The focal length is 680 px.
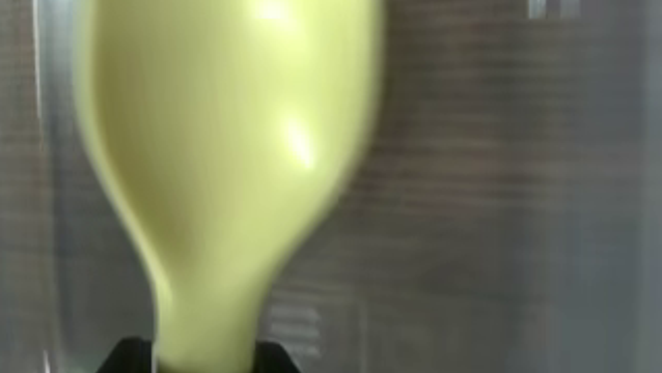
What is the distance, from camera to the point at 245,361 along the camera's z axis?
0.290 ft

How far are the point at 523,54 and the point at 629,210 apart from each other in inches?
1.37

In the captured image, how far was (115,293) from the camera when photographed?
163mm

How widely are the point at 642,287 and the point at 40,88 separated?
13.6cm

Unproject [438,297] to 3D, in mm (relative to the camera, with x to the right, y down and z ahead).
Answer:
(21, 23, 149)

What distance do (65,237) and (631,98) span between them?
128 millimetres

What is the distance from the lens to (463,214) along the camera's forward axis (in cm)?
14.4

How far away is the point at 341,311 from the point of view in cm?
15.3

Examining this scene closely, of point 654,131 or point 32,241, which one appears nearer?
point 654,131

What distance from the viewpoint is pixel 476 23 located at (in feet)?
0.448

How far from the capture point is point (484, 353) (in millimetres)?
149

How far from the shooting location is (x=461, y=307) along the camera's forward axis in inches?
5.83

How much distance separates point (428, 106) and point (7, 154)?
105 mm

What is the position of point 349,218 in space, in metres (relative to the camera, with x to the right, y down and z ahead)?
(0.003, 0.007, 0.149)

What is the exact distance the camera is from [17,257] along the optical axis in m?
0.167

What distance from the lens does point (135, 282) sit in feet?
0.529

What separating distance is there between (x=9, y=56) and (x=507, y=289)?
127mm

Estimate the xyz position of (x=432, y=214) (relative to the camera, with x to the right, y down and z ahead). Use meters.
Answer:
(0.020, 0.005, 0.145)

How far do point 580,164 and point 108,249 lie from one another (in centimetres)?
10.5

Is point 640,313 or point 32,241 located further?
point 32,241
